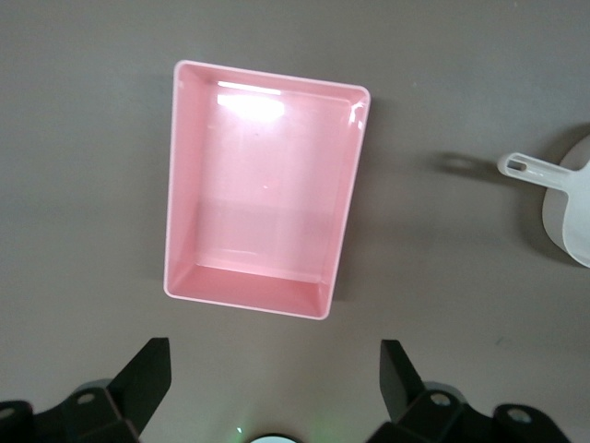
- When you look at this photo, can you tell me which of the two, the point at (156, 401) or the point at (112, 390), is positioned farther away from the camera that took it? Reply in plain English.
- I'd go with the point at (156, 401).
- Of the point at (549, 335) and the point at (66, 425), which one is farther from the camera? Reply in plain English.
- Probably the point at (549, 335).
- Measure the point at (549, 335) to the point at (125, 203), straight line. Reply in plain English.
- Looks like 76.6 cm.
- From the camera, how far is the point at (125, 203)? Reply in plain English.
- The depth is 58.8 cm.
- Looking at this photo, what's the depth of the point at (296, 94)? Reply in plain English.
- 53.6 cm, roughly.
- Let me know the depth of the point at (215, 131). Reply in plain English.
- The camera is 55.5 cm from the point at (215, 131).
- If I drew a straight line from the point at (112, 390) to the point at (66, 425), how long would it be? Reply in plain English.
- Just about 2.1 cm.
